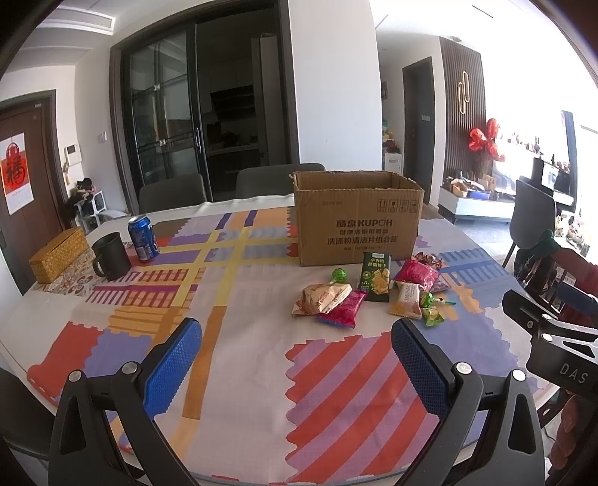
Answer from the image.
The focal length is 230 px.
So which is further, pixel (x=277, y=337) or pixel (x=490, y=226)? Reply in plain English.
Pixel (x=490, y=226) is the more distant one.
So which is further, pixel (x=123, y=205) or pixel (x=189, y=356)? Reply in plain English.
Pixel (x=123, y=205) is the more distant one.
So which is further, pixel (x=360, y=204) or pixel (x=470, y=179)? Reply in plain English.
Pixel (x=470, y=179) is the more distant one.
